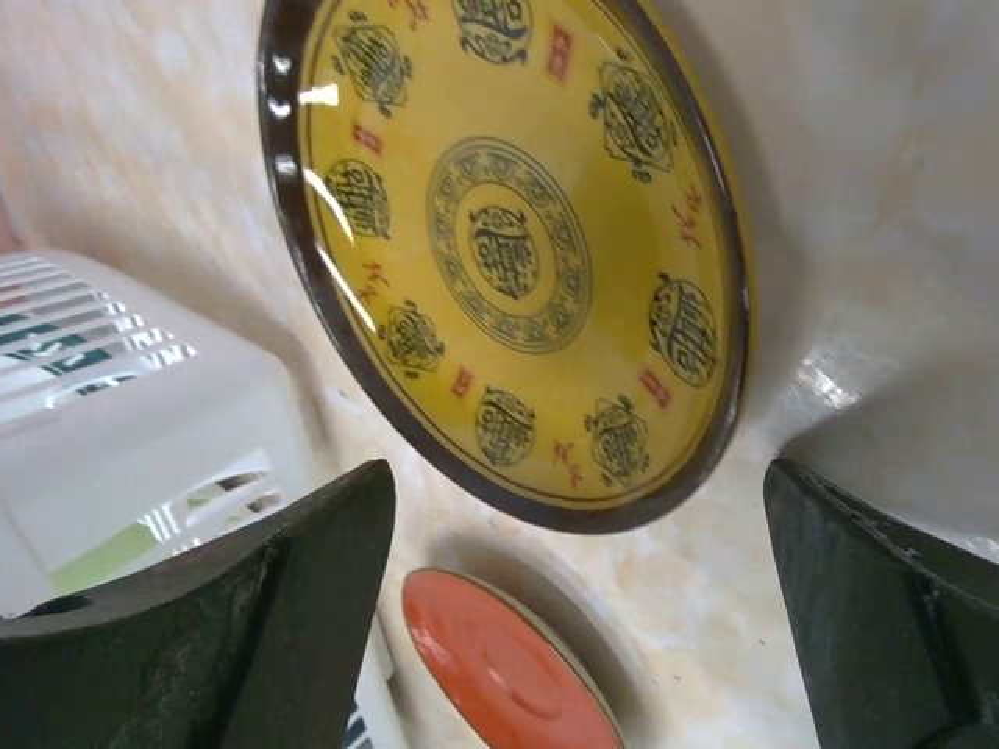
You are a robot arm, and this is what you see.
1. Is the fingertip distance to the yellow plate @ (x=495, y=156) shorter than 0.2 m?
yes
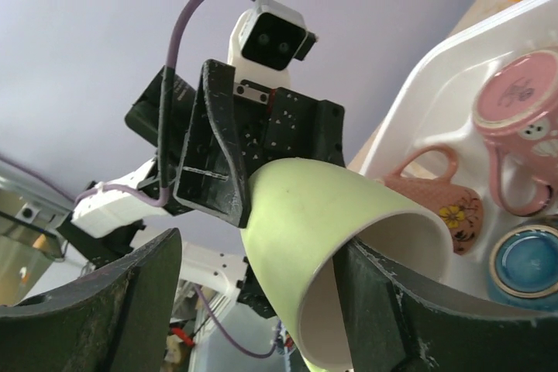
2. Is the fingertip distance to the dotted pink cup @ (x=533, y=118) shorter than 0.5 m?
yes
